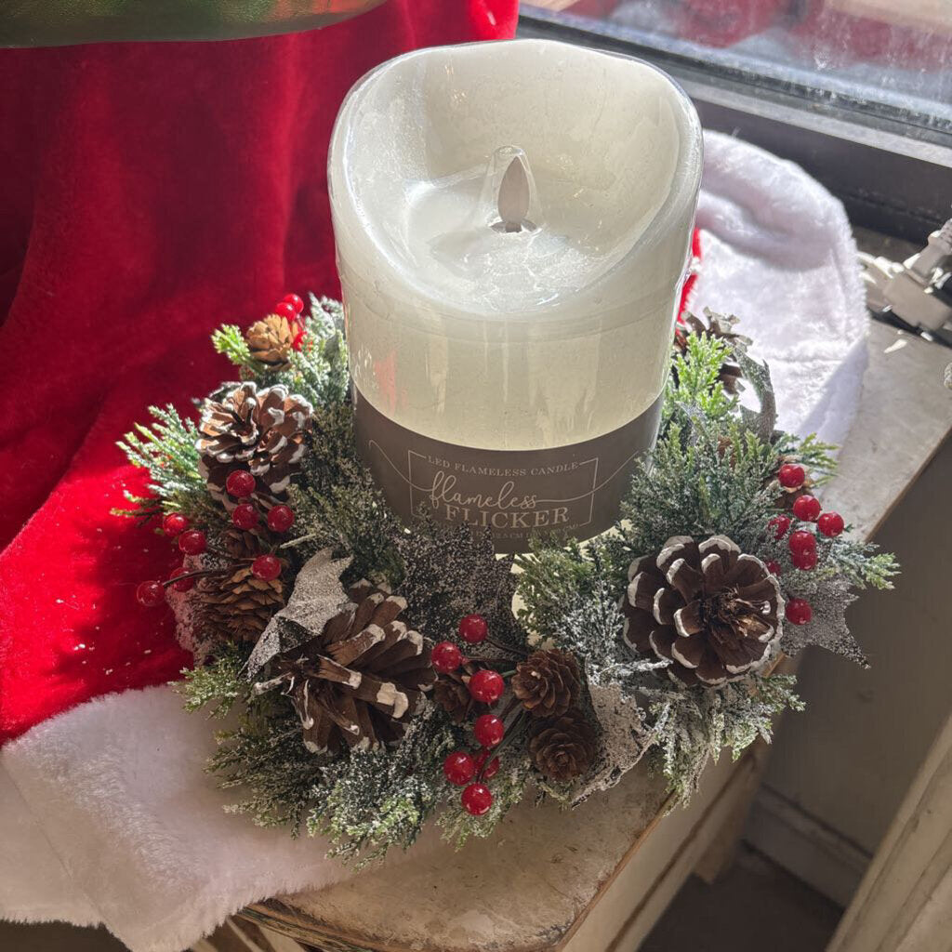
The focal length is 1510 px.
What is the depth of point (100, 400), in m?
0.63
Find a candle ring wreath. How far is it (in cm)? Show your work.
Location: (469, 626)
Edge pixels: (137, 597), (885, 586)
Apparent span = sqrt((885 - 137)^2 + (597 - 586)^2) = 748 px
True span: about 23.4 cm
Distance = focal length * true span / apparent span = 1510 * 23.4 / 748 = 47.2 cm
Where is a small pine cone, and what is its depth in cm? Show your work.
Location: (357, 674)
Edge pixels: (311, 750), (403, 600)
Apparent span = sqrt((403 - 311)^2 + (750 - 600)^2) = 176 px
True span: about 5.3 cm
Distance = focal length * true span / apparent span = 1510 * 5.3 / 176 = 45.5 cm
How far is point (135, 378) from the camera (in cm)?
63.2
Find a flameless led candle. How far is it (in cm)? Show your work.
Location: (511, 276)
Edge pixels: (500, 547), (522, 40)
Apparent span = sqrt((522 - 500)^2 + (547 - 40)^2) = 507 px
True span: about 15.8 cm
Distance = focal length * true span / apparent span = 1510 * 15.8 / 507 = 47.1 cm
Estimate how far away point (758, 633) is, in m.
0.45
